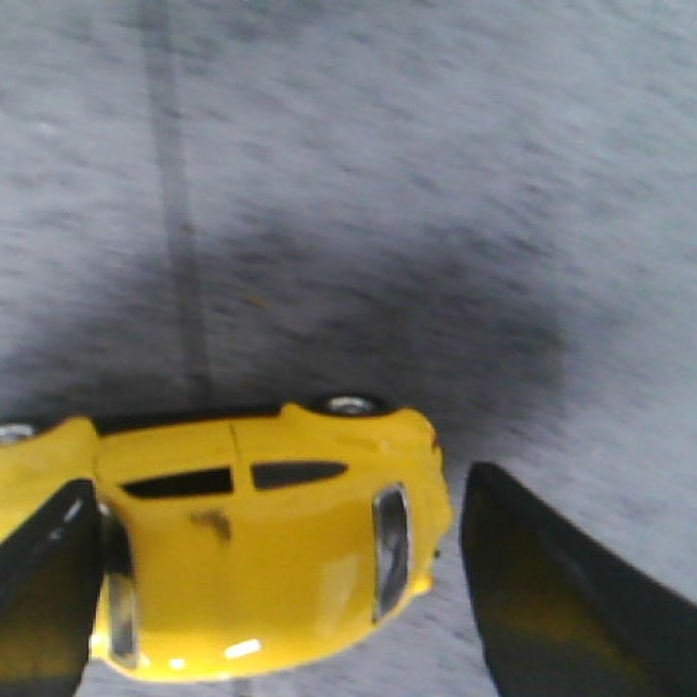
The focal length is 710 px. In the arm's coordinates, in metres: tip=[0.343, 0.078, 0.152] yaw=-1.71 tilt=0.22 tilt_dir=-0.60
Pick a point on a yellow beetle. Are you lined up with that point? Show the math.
Yellow beetle: pixel (273, 533)
Where the gripper would land: (295, 528)
Error right in the picture ≈ -0.003 m
Error up in the picture ≈ 0.001 m
Picture right, in the arm's axes = (cos(yaw), sin(yaw)) = (cos(-1.71), sin(-1.71)) = (-0.139, -0.990)
Picture up, in the arm's axes = (-sin(yaw), cos(yaw)) = (0.990, -0.139)
Move = error right × picture right + error up × picture up = -0.003 × (-0.139, -0.990) + 0.001 × (0.990, -0.139) = (0.001, 0.003) m
New position = tip + move = (0.343, 0.078) + (0.001, 0.003) = (0.344, 0.081) m
Distance to move = √(0.001² + 0.003²) = 0.003 m
Lined up (within 0.02 m)? 0.003 < 0.02, so yes
